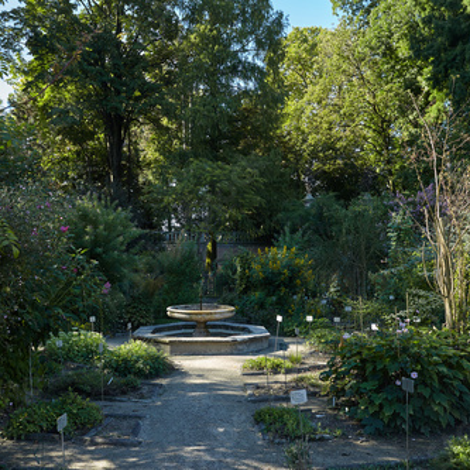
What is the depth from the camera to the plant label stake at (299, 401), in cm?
399.4
